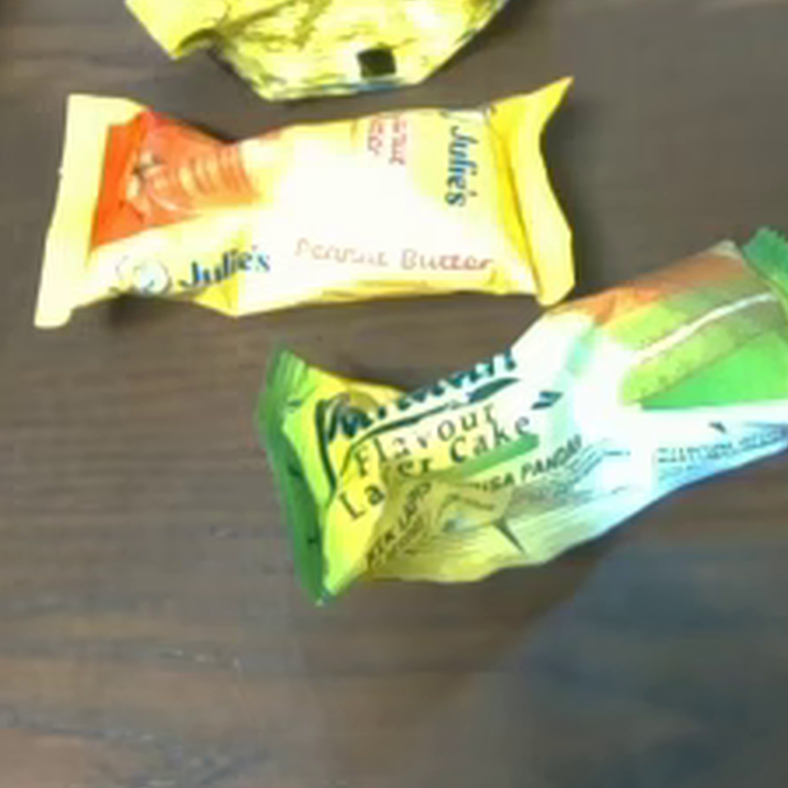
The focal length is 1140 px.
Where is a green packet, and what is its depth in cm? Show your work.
Pixel: (681, 372)
Opposite edges: (569, 303), (623, 517)
Size in the image = √((623 - 569)² + (517 - 303)²) = 221 px
Real size ≈ 4.2 cm
Depth = focal length × real size / size in the image = 1140 × 4.2 / 221 = 21.7 cm
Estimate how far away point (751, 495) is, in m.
0.215
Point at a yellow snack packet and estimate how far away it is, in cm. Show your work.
Pixel: (376, 204)
Opposite edges: (57, 210), (550, 191)
Size in the image = √((550 - 57)² + (210 - 191)²) = 493 px
Real size ≈ 11.3 cm
Depth = focal length × real size / size in the image = 1140 × 11.3 / 493 = 26.1 cm
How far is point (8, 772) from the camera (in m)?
0.208
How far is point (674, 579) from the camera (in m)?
0.209
